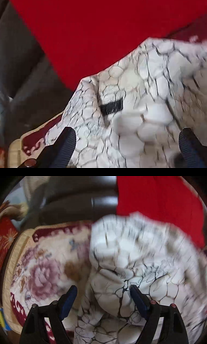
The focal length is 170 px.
Estimate how far from the lens pixel (x=32, y=19) is. Answer in meters. Return JSON. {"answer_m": 0.362}
Is pixel (x=194, y=160) nearer the camera than pixel (x=103, y=70), or is it the reverse? Return JSON. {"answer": "pixel (x=194, y=160)"}
am i right that pixel (x=72, y=12) is further from camera than pixel (x=190, y=144)
Return JSON. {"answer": true}
What is the depth value of pixel (x=132, y=20)? Answer in meters. Return JSON. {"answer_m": 0.286}
Given 0.47 m, is pixel (x=153, y=9) nearer the camera than that? Return JSON. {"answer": true}
